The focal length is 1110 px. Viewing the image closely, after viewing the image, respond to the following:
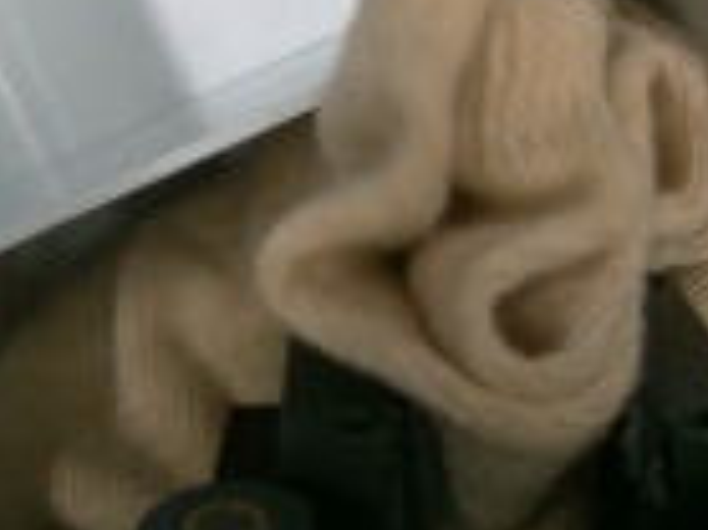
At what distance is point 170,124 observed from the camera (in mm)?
135

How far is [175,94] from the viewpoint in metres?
0.142

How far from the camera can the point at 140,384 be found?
0.303ft

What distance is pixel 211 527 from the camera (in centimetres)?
6.9

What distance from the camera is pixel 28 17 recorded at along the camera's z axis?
0.453ft

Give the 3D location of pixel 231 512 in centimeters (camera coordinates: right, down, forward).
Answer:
(-0.8, 1.6, 7.0)

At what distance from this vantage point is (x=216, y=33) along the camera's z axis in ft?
0.462

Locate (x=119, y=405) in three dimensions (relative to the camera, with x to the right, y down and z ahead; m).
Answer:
(-0.019, 0.012, 0.092)

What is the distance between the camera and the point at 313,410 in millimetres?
76

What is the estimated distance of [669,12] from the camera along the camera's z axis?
0.289 ft

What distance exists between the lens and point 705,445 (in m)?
0.072
